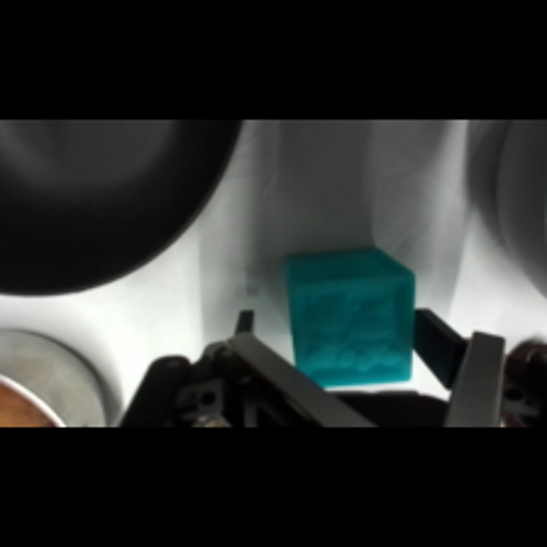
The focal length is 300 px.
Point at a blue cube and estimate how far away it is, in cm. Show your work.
Location: (350, 318)
Edges: (291, 322), (413, 312)
Size in pixels = sqrt((413 - 291)^2 + (322 - 312)^2) = 122 px
Physical size ≈ 5.7 cm
Distance from the camera = focal length * physical size / size in pixels = 300 * 5.7 / 122 = 14.0 cm
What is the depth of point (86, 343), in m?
0.19
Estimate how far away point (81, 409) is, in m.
0.17
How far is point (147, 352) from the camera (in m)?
0.19
